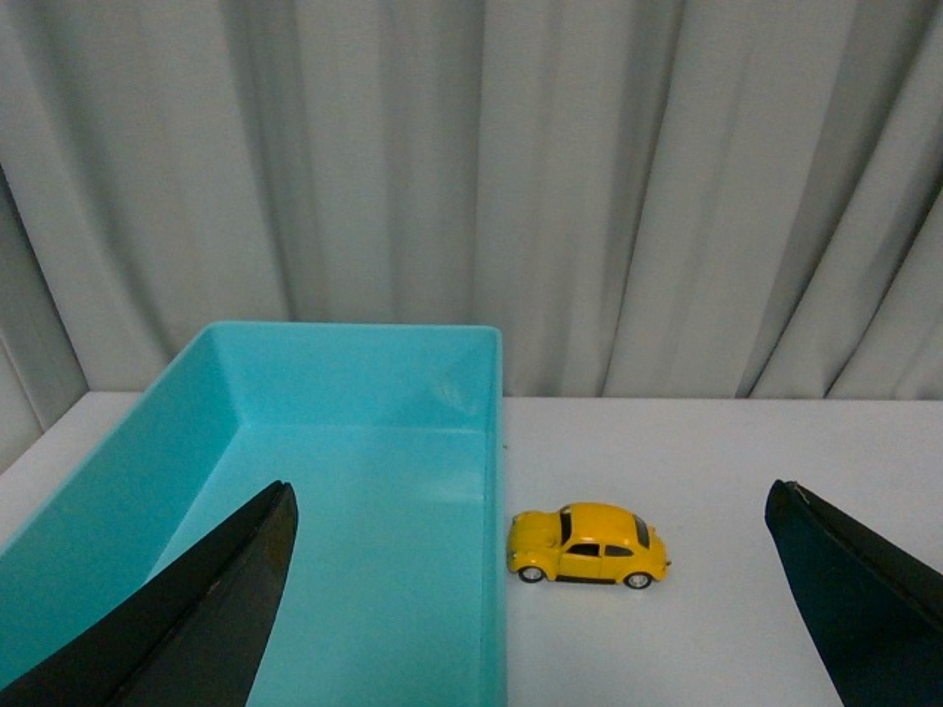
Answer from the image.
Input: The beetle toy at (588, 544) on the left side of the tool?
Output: no
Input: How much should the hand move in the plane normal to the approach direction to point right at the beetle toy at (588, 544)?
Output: right: 6.7 cm / down: 22.2 cm
